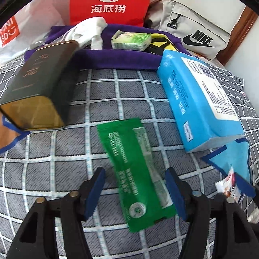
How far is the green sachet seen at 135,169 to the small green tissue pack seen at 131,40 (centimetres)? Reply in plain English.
The straight-line distance between the green sachet seen at 135,169 and the small green tissue pack seen at 131,40 is 22.9 centimetres.
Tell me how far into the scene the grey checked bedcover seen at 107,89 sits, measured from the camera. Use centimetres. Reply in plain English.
The grey checked bedcover seen at 107,89 lies at roughly 17.1 centimetres from the camera.
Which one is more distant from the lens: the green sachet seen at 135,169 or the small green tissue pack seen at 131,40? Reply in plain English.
Comparing the small green tissue pack seen at 131,40 and the green sachet seen at 135,169, the more distant object is the small green tissue pack.
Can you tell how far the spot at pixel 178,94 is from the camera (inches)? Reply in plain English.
Relative to the camera, the spot at pixel 178,94 sits at a depth of 5.8 inches.
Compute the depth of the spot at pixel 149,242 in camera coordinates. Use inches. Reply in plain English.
The estimated depth of the spot at pixel 149,242 from the camera is 3.5 inches.
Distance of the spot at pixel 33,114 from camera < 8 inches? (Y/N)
Y
